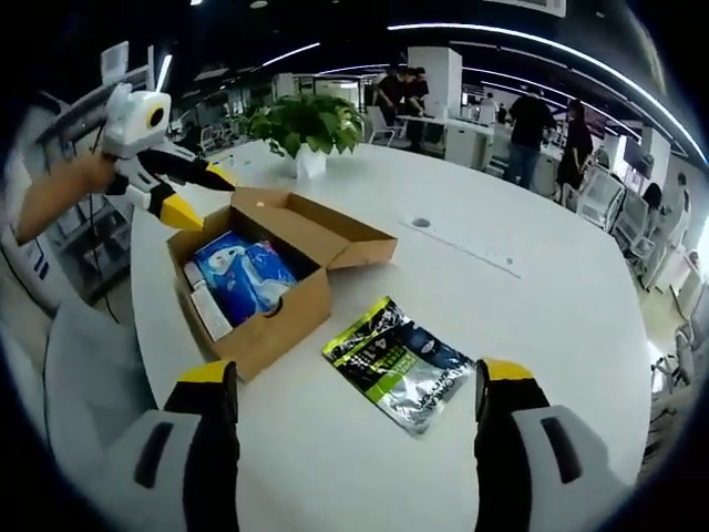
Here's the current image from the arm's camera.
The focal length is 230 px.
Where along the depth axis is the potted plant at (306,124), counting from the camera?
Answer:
0.592 m.
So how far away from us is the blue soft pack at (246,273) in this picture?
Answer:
0.274 m.
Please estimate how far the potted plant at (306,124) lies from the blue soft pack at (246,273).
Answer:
0.526 m.
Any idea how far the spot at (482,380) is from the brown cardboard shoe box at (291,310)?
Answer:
0.208 m.
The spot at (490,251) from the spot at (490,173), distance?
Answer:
2.798 m.
